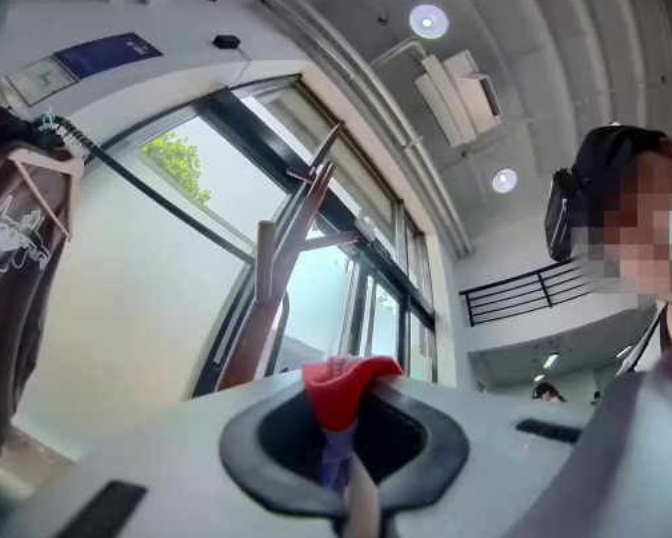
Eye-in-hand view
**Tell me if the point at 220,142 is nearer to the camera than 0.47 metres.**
no

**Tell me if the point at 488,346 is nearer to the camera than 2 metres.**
no

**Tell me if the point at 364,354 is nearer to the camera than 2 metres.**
yes

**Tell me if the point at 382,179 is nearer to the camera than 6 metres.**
yes

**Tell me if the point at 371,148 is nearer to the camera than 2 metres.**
no

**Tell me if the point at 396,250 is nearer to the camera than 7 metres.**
yes

